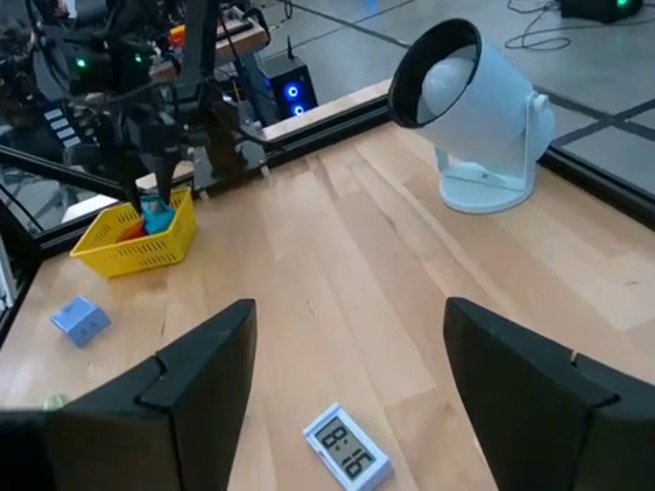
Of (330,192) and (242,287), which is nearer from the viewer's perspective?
(242,287)

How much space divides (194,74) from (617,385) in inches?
25.69

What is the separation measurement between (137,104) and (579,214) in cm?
50.8

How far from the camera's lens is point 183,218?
60.0 centimetres

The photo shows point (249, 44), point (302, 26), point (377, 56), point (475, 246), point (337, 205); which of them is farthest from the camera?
point (302, 26)

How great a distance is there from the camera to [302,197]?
63.1 cm

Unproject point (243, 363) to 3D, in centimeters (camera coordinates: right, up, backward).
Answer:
(-1.8, -2.5, -9.1)

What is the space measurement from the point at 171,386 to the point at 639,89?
279.5 cm

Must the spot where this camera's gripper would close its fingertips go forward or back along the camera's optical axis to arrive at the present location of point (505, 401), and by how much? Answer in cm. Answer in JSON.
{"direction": "back", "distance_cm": 2.9}

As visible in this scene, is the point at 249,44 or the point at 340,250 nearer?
the point at 340,250

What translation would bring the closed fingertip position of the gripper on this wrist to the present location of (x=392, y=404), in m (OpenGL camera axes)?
(0.042, -0.104, -0.233)

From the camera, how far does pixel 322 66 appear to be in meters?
3.765

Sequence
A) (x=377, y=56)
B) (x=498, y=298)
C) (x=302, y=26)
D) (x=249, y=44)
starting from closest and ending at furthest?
(x=498, y=298), (x=249, y=44), (x=377, y=56), (x=302, y=26)

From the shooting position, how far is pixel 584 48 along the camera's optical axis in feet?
9.142

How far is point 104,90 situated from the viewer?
0.497 meters

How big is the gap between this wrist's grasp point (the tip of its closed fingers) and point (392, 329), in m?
0.300

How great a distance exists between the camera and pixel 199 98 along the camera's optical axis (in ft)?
2.013

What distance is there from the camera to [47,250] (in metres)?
0.711

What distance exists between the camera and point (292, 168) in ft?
2.330

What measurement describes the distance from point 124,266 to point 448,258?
420 millimetres

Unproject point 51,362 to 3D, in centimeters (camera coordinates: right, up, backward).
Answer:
(-32.2, -13.6, -50.1)

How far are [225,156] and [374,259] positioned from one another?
346mm

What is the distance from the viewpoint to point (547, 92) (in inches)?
97.78

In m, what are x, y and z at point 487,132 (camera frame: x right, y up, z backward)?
(0.152, 0.107, -0.423)

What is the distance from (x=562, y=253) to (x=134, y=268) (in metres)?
0.513

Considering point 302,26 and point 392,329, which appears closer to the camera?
point 392,329

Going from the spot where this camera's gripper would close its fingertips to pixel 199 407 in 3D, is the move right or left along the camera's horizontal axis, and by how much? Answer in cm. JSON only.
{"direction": "left", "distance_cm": 2.7}
